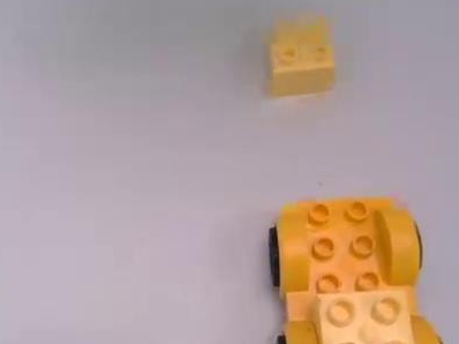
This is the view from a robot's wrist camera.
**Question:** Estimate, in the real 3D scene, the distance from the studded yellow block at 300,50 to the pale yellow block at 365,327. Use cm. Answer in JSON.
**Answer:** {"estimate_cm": 15.5}

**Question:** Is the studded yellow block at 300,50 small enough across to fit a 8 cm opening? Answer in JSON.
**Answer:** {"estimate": true}

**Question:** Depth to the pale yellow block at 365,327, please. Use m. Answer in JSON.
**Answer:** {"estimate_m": 0.161}

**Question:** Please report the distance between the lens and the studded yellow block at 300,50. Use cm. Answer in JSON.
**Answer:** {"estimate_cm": 24.1}

